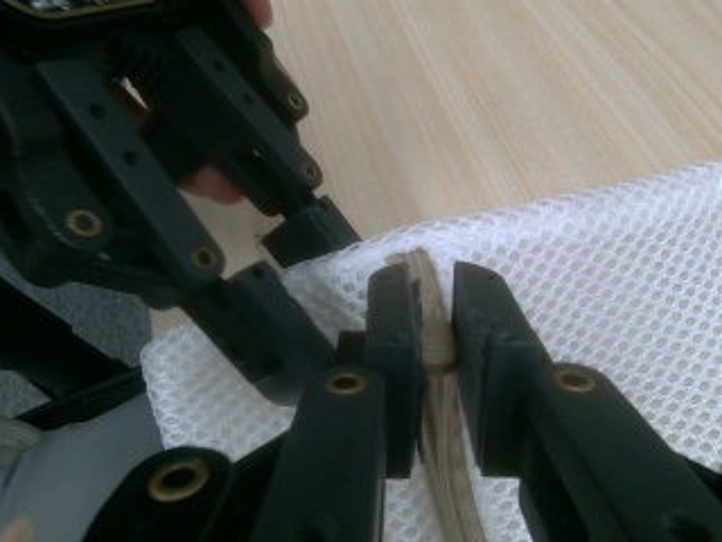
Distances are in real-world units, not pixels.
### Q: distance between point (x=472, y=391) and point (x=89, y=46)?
about 4.6 inches

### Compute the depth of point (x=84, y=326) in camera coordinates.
about 37.9 inches

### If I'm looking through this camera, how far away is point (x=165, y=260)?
about 4.2 inches

